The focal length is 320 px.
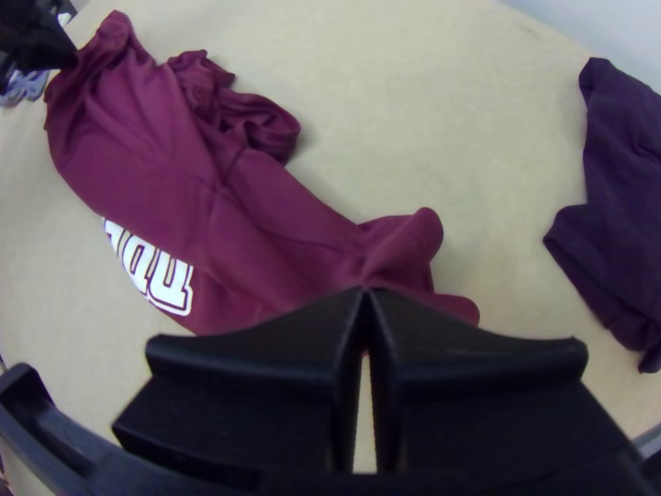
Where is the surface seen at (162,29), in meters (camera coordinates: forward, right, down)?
(0.306, -0.240, -0.280)

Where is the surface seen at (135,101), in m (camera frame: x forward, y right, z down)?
(0.238, -0.194, -0.131)

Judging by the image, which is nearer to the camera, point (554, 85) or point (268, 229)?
point (268, 229)

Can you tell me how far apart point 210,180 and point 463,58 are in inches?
10.27

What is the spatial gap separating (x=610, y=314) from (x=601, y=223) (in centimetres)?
7.6

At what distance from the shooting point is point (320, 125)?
0.244 meters

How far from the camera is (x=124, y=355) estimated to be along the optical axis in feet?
0.705

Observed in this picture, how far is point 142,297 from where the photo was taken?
223 mm

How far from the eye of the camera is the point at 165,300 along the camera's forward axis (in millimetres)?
202

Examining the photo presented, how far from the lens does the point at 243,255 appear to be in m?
0.200

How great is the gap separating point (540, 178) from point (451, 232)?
98mm

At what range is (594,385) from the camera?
17.3 cm

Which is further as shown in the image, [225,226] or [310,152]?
[310,152]

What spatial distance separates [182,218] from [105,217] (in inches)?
3.07

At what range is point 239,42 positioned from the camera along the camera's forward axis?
0.916 feet

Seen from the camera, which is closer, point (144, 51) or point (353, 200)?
point (353, 200)

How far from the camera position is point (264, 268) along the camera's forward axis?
0.647 ft

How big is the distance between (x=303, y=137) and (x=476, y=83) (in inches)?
6.69

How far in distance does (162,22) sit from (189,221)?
1.091ft

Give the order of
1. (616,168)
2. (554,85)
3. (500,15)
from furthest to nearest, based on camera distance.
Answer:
(500,15) > (554,85) > (616,168)

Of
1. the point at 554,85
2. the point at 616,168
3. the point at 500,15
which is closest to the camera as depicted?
the point at 616,168

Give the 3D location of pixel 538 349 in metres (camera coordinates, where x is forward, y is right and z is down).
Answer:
(0.041, 0.032, 0.018)

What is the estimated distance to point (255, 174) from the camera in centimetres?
22.0
